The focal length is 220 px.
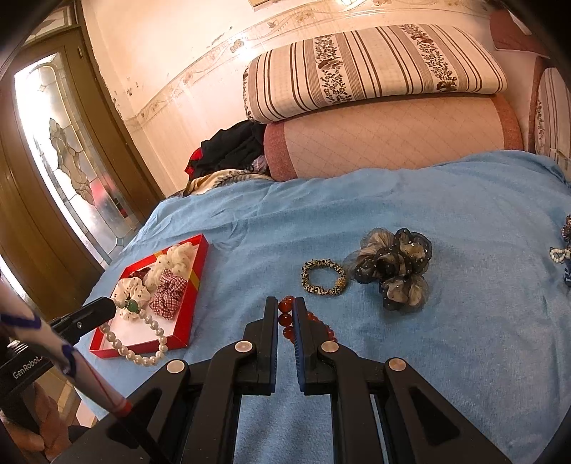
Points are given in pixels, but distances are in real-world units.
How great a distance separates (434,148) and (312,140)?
323mm

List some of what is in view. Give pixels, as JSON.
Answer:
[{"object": "red bead bracelet", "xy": [286, 317]}, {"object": "glass door", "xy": [72, 161]}]

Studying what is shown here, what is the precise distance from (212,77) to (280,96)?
1.741 feet

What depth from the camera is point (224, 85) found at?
0.726 meters

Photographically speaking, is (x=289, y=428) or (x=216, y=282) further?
(x=216, y=282)

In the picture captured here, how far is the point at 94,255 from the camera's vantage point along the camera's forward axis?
81.1 cm

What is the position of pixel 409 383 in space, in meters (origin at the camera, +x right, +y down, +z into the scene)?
(0.043, 0.046, 0.054)

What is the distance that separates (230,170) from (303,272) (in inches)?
20.51

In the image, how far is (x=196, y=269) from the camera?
37.5cm

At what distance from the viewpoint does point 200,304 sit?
0.328 m

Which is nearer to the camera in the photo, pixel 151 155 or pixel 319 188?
pixel 319 188

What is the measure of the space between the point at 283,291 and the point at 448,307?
0.211m

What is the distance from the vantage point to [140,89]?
0.802m

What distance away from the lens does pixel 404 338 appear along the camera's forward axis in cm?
18.0

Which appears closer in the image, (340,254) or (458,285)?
(458,285)

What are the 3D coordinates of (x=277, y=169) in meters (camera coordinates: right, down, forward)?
(-0.014, -0.232, 0.626)

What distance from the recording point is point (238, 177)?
0.673 metres

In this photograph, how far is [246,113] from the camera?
0.528 metres
